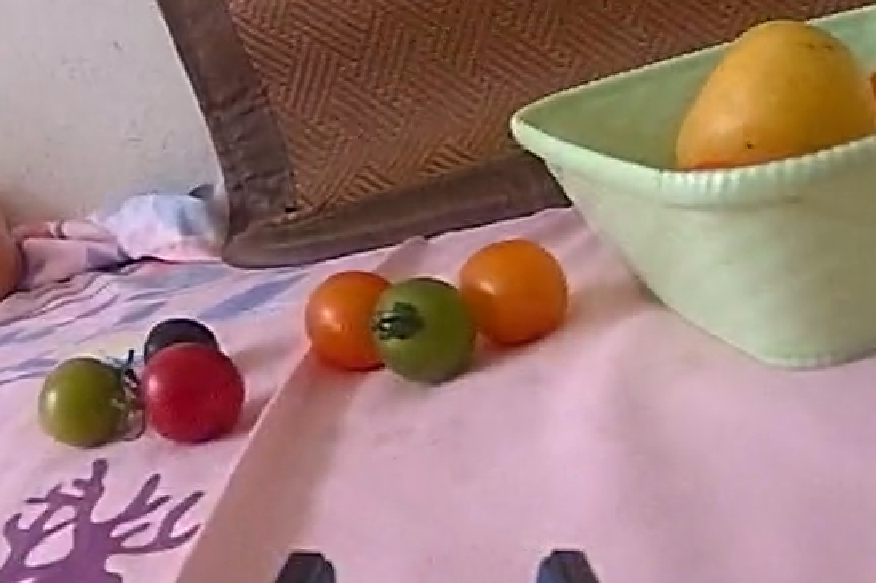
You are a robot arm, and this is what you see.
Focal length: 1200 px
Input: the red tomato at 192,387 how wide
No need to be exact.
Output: Maybe 0.03 m.
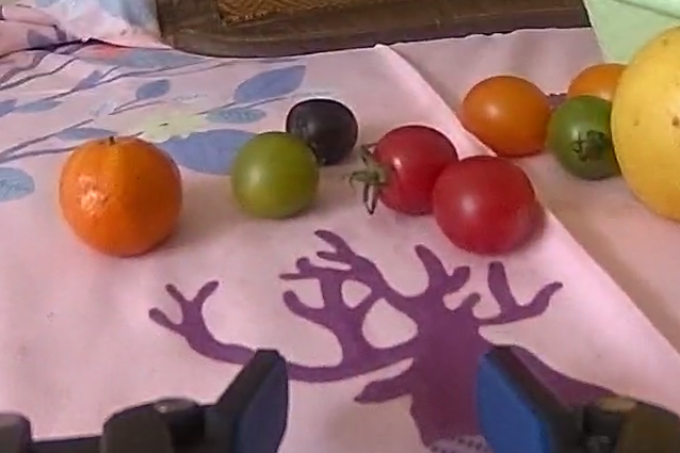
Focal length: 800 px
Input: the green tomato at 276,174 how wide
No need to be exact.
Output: Maybe 0.03 m.
